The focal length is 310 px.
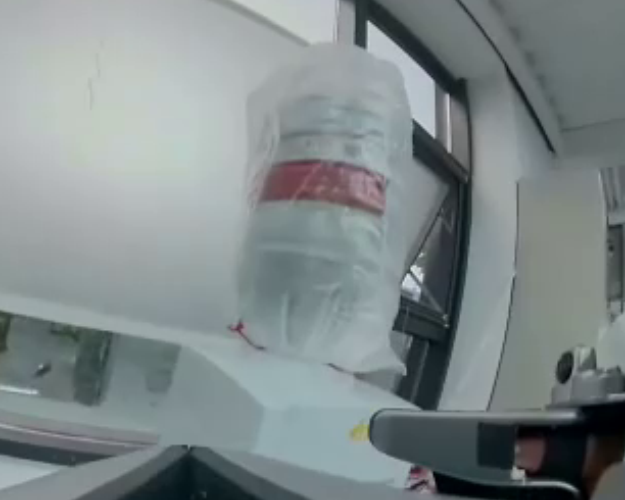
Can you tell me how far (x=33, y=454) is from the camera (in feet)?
1.455

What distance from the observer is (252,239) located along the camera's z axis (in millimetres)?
407

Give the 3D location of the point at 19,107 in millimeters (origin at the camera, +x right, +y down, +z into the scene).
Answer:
(-692, -415, 527)

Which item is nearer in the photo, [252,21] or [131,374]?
[131,374]

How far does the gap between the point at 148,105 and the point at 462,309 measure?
160.3cm

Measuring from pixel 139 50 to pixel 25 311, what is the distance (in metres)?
0.817

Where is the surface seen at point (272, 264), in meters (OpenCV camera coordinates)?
(-0.048, 0.017, 0.387)

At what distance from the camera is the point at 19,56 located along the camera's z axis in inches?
20.58

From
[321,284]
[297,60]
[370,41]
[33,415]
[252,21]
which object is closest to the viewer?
[321,284]

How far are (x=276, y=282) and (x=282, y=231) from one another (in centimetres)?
6.4

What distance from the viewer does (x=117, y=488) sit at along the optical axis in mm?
55

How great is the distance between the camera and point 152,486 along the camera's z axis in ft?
0.214

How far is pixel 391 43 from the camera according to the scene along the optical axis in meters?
1.567

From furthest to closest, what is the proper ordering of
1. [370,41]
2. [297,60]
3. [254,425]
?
[370,41] > [297,60] > [254,425]

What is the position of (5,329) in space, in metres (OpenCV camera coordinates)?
(-0.775, 0.190, 0.510)

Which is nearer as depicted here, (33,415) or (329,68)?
(329,68)

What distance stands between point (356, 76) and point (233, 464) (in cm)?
47.2

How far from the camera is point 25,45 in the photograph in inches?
20.98

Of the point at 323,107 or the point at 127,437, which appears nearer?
the point at 323,107

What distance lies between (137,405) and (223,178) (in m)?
0.743

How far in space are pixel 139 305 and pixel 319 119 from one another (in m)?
0.633

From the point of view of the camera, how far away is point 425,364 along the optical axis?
158.4 centimetres

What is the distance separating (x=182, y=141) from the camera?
0.818m
